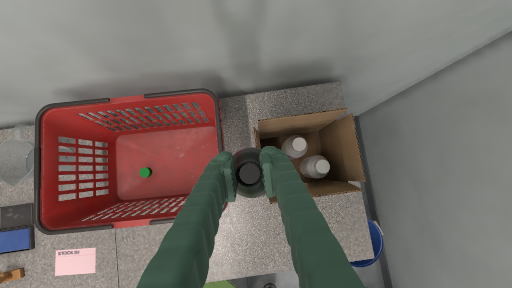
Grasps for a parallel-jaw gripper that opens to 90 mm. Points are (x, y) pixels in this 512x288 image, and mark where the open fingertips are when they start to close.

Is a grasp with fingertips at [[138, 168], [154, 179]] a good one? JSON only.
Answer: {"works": true}

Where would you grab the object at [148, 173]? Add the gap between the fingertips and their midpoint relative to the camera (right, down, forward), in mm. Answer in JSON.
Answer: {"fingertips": [[147, 163], [147, 180]], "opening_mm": 54, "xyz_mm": [-351, 90, 739]}

